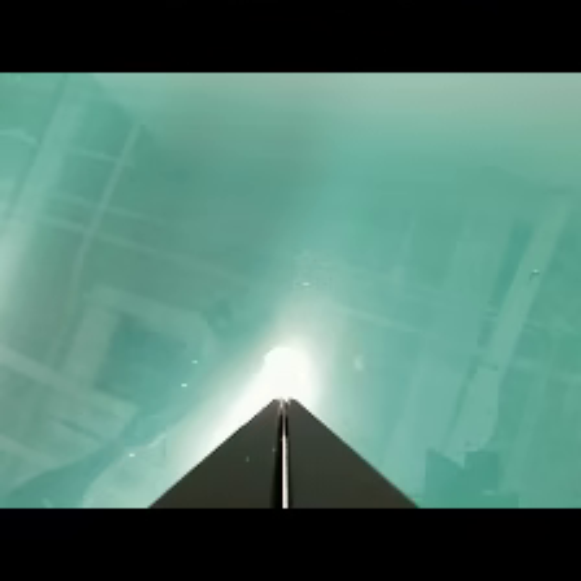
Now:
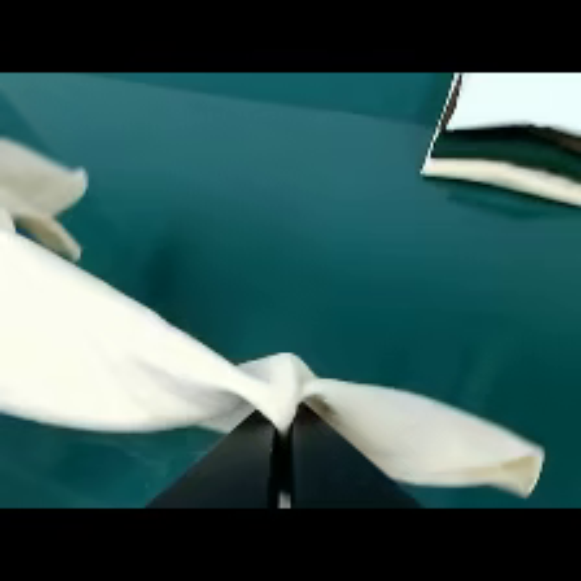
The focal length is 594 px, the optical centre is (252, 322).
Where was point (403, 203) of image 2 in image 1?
out of view
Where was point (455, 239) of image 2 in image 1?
out of view
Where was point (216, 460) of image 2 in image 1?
on the gripper
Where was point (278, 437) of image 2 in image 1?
on the gripper
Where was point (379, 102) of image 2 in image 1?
out of view
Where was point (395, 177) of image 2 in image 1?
out of view
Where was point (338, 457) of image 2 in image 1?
on the gripper
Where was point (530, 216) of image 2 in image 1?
out of view
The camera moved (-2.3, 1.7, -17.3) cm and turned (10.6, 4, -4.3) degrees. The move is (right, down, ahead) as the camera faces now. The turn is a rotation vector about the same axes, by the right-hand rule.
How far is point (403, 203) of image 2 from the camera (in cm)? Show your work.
Match in image 1: out of view, so can't triangulate
Estimated depth ≈ 62.0 cm
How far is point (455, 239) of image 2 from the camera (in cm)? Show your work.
Match in image 1: out of view, so can't triangulate
Estimated depth ≈ 58.6 cm
